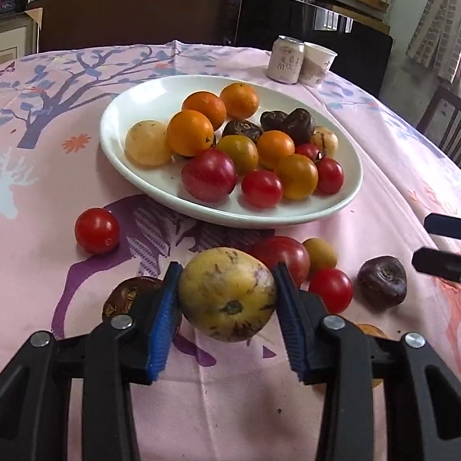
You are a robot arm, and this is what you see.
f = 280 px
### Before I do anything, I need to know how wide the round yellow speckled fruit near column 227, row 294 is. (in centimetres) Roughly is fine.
Around 4cm, I'd say.

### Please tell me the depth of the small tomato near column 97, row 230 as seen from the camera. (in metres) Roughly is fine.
It's 0.16m away.

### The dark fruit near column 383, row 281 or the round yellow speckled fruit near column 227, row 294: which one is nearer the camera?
The round yellow speckled fruit, by the look of it.

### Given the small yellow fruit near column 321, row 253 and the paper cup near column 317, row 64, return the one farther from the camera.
My answer is the paper cup.

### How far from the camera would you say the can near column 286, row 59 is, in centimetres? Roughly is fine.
Approximately 47cm.

